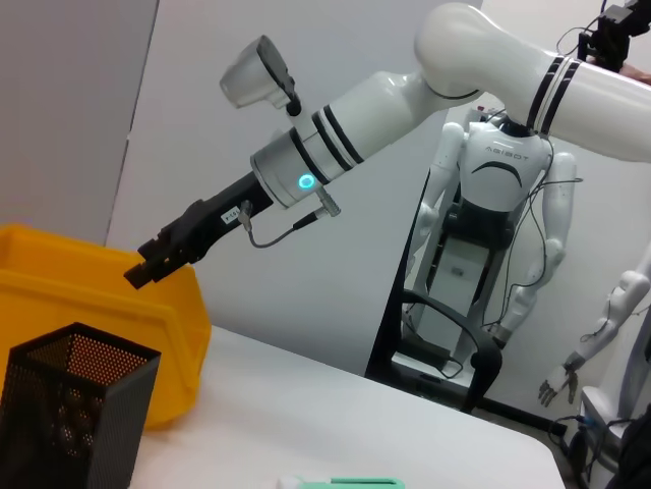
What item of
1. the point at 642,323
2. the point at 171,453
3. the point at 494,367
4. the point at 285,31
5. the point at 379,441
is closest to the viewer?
the point at 171,453

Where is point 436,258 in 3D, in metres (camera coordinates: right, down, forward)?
(0.480, 0.048, 2.517)

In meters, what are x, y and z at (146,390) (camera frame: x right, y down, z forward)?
(-0.121, 0.102, 0.438)

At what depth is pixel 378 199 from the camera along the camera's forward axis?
833 mm

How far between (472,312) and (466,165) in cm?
61.3

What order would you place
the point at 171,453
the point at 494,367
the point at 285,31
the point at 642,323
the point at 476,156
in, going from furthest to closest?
the point at 642,323 → the point at 476,156 → the point at 494,367 → the point at 285,31 → the point at 171,453

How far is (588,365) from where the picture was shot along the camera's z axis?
273.2 centimetres

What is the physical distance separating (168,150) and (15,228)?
0.269 metres

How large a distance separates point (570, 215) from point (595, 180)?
36.6 cm

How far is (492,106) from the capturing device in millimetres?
2573

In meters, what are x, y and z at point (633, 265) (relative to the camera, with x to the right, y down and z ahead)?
(1.299, 0.079, 2.585)

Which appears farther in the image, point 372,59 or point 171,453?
point 372,59

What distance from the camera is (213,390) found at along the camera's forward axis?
657mm

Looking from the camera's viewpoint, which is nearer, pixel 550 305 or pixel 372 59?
pixel 372 59

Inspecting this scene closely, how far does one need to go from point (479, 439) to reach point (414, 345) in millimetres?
1753

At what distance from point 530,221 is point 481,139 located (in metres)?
0.437

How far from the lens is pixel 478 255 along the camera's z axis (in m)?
2.450

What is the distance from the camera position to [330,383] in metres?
0.759

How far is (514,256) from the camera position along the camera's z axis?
251.9 centimetres

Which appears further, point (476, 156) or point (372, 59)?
point (476, 156)

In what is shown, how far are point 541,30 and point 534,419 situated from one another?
1.652m

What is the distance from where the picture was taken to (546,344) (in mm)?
2683

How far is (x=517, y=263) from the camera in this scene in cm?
252.3
